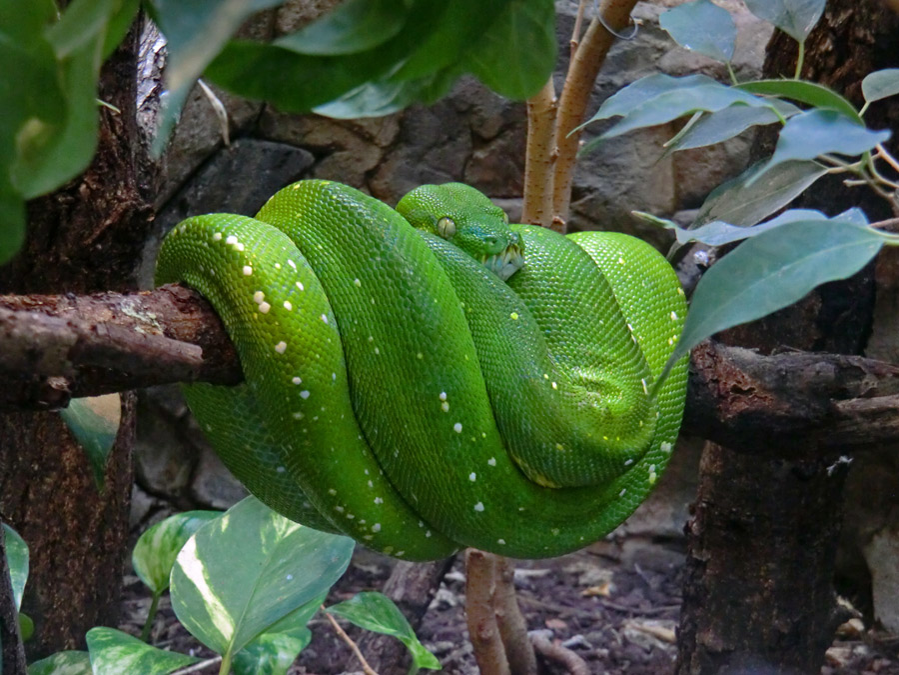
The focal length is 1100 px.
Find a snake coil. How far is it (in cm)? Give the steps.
Location: (437, 368)
Endpoints: (157, 280), (676, 424)
Span in pixels = √((676 − 157)² + (424 − 280)²) = 539 px
Actual span ≈ 22.0 cm
Distance from the camera = focal length × actual span / span in pixels = 1100 × 22.0 / 539 = 44.9 cm
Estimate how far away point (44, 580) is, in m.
0.620
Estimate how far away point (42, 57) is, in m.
0.248
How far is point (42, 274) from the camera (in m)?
0.524
